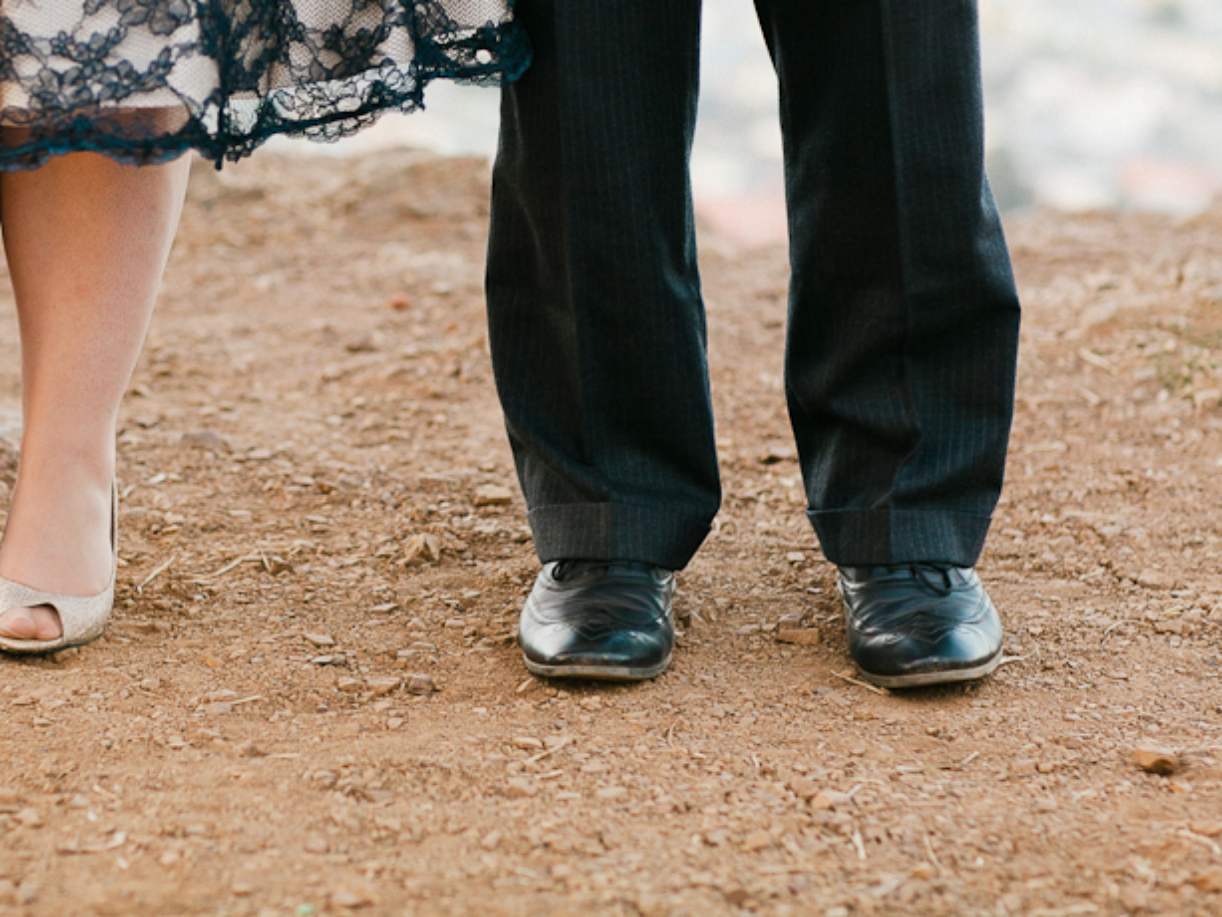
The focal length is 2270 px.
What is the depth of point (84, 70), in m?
1.481
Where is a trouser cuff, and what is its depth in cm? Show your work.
Position in the image: (609, 525)
Edge pixels: (527, 507), (702, 541)
Size in the image = sqrt((702 - 527)^2 + (541 - 507)^2) = 178 px
Actual size: about 13.2 cm
Distance = focal length * actual size / size in the image = 2270 * 13.2 / 178 = 168.3 cm
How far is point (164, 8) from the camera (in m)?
1.493
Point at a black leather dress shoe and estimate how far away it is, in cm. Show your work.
Position in the image: (599, 620)
Edge pixels: (521, 626), (670, 614)
Size in the image = sqrt((670 - 521)^2 + (626 - 614)^2) = 149 px
Actual size: about 10.9 cm
Distance = focal length * actual size / size in the image = 2270 * 10.9 / 149 = 166.1 cm
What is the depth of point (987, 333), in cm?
162.2
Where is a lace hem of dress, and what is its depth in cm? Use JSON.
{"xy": [30, 142], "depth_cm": 150.4}
